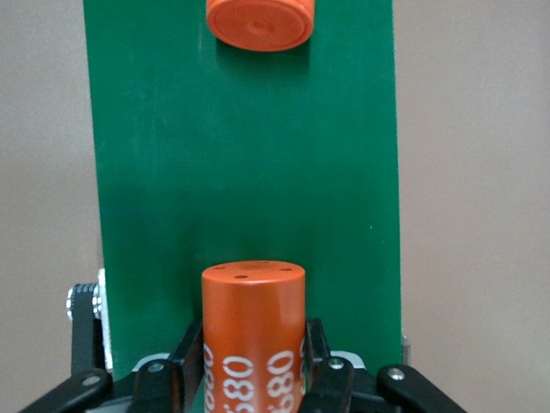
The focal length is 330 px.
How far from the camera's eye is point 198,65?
0.512 ft

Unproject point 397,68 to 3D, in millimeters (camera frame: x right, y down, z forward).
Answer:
(92, -109, 254)

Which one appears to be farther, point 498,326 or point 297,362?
point 498,326

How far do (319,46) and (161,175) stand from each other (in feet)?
0.33

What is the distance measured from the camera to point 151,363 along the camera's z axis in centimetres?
11.5

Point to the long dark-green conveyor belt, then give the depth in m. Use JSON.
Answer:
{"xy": [245, 173], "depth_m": 0.162}

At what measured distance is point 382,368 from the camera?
0.11m

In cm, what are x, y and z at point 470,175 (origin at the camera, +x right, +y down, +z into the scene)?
(15.9, -2.9, 27.3)

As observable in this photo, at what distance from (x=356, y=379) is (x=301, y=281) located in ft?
0.13

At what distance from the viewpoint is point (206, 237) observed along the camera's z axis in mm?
160

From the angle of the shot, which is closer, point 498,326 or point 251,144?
point 251,144

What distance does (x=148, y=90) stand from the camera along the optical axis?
15.2 centimetres

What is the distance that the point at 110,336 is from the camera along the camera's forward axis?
0.15 metres

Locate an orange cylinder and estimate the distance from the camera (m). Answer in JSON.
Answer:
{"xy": [253, 345], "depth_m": 0.125}

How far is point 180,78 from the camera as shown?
155 mm

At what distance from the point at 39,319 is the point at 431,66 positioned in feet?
1.09

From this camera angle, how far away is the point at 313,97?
168 millimetres

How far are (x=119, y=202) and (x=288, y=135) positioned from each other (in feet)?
0.28

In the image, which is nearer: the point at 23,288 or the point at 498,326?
the point at 23,288
